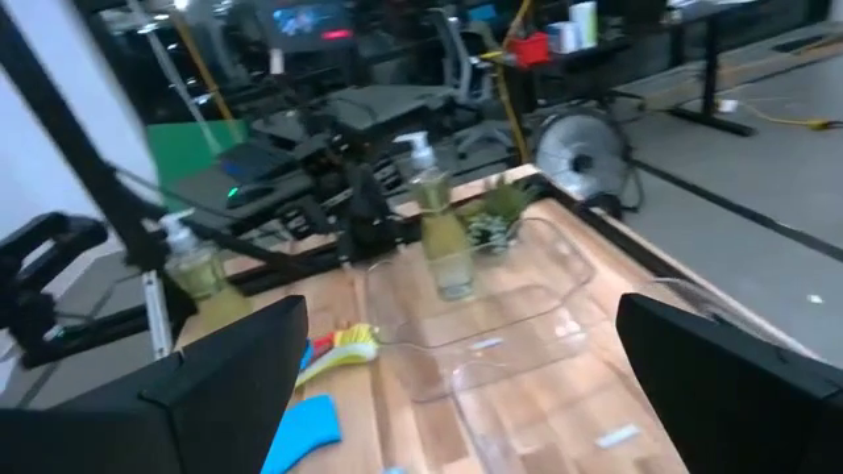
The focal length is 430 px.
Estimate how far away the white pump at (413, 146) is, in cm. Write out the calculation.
Real size ≈ 4.8 cm
Opposite edges: (409, 133), (421, 168)
Apparent size = √((421 − 409)² + (168 − 133)²) = 37 px
Depth = focal length × real size ÷ apparent size = 430 × 4.8 ÷ 37 = 55.8 cm
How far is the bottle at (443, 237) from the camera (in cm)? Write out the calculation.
Real size ≈ 24.8 cm
Opposite edges: (411, 133), (462, 297)
Apparent size = √((462 − 411)² + (297 − 133)²) = 172 px
Depth = focal length × real size ÷ apparent size = 430 × 24.8 ÷ 172 = 62.0 cm
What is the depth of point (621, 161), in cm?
213.1
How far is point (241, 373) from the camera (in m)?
0.076
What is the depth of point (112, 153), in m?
3.034
